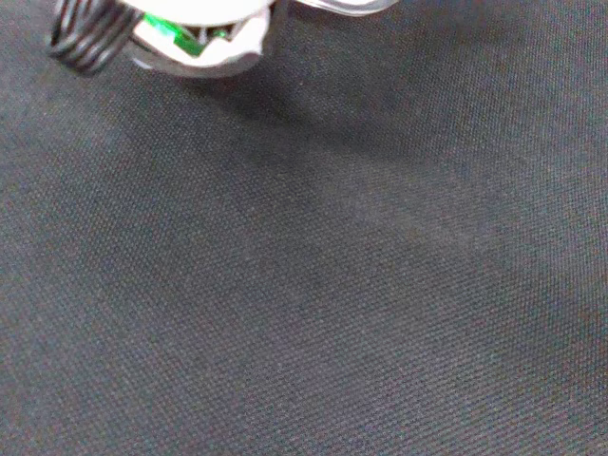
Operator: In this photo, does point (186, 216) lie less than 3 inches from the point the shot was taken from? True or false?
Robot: false
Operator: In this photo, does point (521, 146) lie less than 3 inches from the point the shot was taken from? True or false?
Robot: false
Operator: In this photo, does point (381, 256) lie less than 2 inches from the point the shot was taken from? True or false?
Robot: false
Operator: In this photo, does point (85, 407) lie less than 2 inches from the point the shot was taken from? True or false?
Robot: false
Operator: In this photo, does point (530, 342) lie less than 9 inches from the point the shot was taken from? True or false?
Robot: true
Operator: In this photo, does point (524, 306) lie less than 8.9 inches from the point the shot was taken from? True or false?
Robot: true
